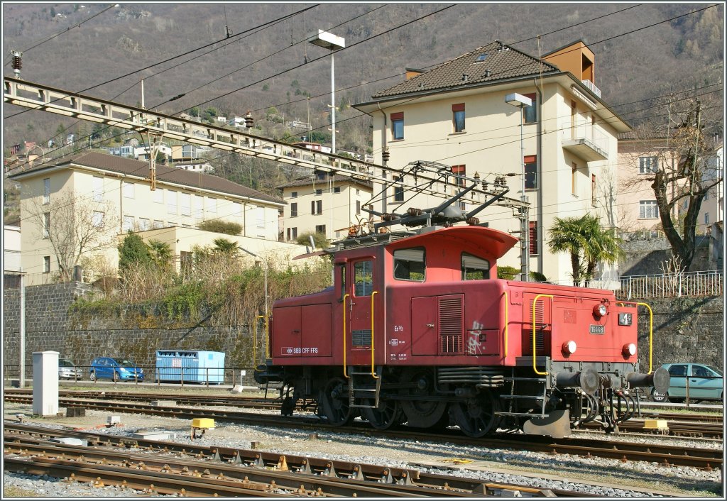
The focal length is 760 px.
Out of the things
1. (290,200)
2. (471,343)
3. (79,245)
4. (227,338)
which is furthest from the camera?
(290,200)

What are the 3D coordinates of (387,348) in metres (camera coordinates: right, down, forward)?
(0.43, 1.77, 13.77)

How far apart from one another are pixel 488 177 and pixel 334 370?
28368 millimetres

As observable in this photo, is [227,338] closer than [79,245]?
Yes

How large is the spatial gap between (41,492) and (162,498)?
178 centimetres

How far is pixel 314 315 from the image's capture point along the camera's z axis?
15398 mm

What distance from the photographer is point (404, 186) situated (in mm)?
21812

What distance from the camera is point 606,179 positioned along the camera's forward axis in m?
47.3

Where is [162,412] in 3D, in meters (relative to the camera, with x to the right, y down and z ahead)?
(-4.80, 3.89, 18.30)

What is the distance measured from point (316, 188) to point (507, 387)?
59.0 metres

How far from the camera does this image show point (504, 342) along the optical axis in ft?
39.7

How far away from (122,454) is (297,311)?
227 inches

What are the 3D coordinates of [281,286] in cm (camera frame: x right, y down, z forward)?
(-381, 167, 3553)

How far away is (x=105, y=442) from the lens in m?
13.0

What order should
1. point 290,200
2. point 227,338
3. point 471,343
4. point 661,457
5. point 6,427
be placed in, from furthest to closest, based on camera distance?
point 290,200, point 227,338, point 6,427, point 471,343, point 661,457

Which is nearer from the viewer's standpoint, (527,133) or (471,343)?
(471,343)

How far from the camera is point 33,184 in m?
59.8

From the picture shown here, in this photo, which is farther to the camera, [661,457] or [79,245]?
[79,245]

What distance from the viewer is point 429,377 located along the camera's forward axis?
44.5 feet

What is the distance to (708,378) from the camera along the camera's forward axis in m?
22.6

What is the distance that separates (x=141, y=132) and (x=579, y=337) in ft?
33.2

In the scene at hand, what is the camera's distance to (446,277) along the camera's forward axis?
14.0m

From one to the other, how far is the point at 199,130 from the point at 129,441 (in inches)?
310
